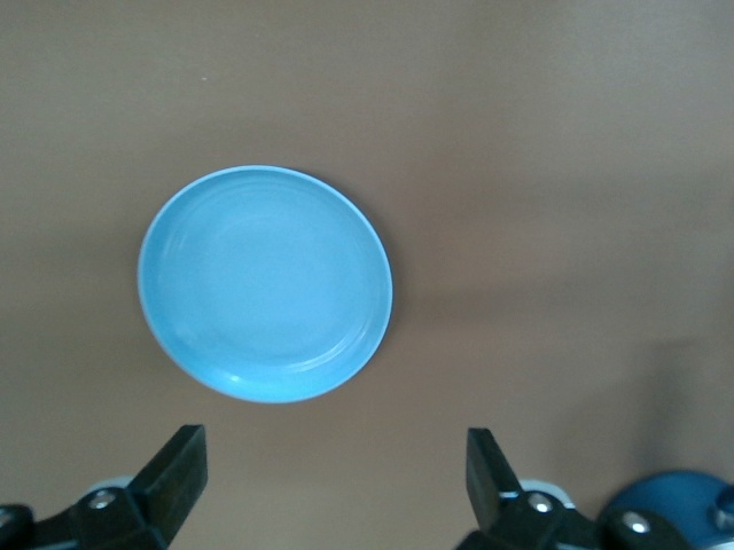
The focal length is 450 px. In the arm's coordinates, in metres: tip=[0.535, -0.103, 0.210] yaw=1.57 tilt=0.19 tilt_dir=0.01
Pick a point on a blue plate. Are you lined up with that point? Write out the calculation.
Blue plate: at (266, 283)
Where the gripper would land: (352, 274)
Gap right in the picture ≈ -0.071 m
Gap up in the picture ≈ -0.007 m
Picture right, in the arm's axes = (cos(yaw), sin(yaw)) = (cos(1.57), sin(1.57)) = (0.001, 1.000)
Picture up, in the arm's axes = (-sin(yaw), cos(yaw)) = (-1.000, 0.001)
Move = gap right × picture right + gap up × picture up = -0.071 × (0.001, 1.000) + (-0.007) × (-1.000, 0.001) = (0.007, -0.071) m
Target = tip + move = (0.535, -0.103) + (0.007, -0.071) = (0.542, -0.174) m
Distance to move = √(0.007² + (-0.071)²) = 0.071 m
Lined up (within 0.02 m)? 0.071 ≥ 0.02, so no
